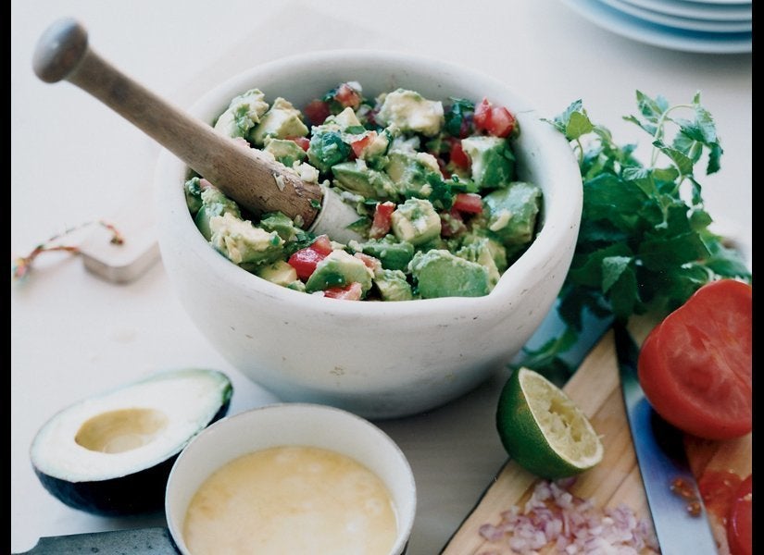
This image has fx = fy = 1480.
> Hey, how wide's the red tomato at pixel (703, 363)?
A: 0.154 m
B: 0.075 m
B
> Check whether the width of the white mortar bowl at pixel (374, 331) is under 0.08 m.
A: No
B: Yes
A
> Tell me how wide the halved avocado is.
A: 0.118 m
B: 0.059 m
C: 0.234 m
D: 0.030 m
B
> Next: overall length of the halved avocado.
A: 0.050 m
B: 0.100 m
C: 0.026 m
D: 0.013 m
B
